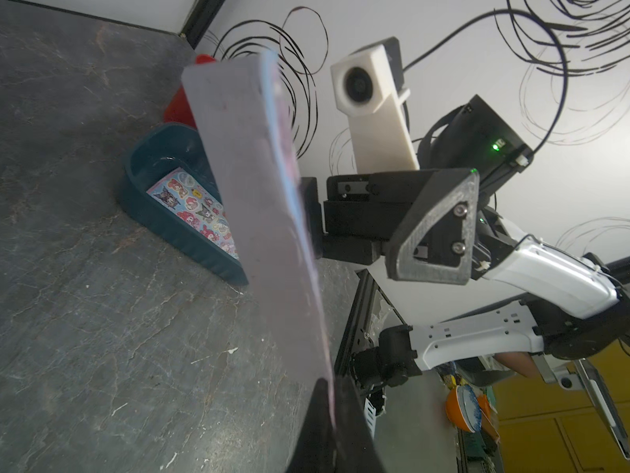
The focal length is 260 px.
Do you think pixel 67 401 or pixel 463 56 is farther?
pixel 463 56

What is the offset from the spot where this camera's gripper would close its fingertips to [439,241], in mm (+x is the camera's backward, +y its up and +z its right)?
(-63, 49, 70)

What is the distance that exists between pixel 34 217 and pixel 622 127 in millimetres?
927

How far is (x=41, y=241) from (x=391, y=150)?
0.356 metres

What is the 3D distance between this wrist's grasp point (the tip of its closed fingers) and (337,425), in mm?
26

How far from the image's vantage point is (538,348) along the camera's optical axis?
0.373m

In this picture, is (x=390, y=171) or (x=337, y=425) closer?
(x=337, y=425)

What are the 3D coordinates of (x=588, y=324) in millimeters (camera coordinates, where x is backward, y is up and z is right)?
(-326, -110, 365)

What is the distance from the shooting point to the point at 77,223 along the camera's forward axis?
0.320 meters

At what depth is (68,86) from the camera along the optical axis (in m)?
0.386

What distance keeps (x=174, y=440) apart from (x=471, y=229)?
35.2 cm

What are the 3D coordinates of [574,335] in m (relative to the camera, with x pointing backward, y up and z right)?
(-0.337, -0.127, 0.357)

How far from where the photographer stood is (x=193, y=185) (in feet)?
1.483

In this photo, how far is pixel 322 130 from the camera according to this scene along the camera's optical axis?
26.73 inches

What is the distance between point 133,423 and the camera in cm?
27.6

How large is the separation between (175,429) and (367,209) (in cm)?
30.5

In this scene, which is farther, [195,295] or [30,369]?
[195,295]

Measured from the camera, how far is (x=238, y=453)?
0.332 m

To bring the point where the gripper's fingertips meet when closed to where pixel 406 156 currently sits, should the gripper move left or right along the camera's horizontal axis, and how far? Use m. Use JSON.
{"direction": "right", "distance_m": 0.061}

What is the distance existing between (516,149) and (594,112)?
1.660 ft

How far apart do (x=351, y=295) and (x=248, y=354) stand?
1.132ft

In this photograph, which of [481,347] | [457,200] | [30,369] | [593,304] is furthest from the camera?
[481,347]

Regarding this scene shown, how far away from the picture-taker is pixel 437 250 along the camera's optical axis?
0.519ft

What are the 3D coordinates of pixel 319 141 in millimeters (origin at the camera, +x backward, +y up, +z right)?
(-692, 231, 13)

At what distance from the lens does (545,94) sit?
1.632ft

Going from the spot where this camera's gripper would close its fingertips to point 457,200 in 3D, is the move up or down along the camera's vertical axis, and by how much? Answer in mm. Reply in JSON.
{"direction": "up", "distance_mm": 70}

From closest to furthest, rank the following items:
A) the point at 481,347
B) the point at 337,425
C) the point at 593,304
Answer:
the point at 337,425, the point at 593,304, the point at 481,347
